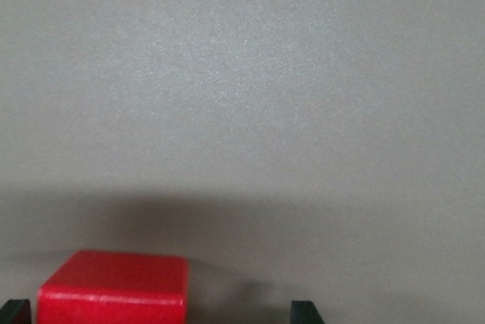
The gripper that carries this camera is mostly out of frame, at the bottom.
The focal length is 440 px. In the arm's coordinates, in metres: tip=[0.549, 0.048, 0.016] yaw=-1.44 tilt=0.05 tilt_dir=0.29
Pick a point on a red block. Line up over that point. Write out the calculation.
Red block: pixel (111, 309)
Going straight down, the gripper lands at: (162, 311)
Offset right in the image ~ -0.014 m
Offset up in the image ~ 0.010 m
Image right, in the arm's axes = (cos(yaw), sin(yaw)) = (cos(-1.44), sin(-1.44)) = (0.130, -0.991)
Image up, in the arm's axes = (-sin(yaw), cos(yaw)) = (0.991, 0.130)
Move = offset right * image right + offset up * image up = -0.014 * (0.130, -0.991) + 0.010 * (0.991, 0.130) = (0.008, 0.015) m
Goal = tip + move = (0.549, 0.048) + (0.008, 0.015) = (0.557, 0.063) m
Length of the move = sqrt(0.008**2 + 0.015**2) = 0.017 m
Already lined up (within 0.02 m)? 0.017 < 0.02, so yes
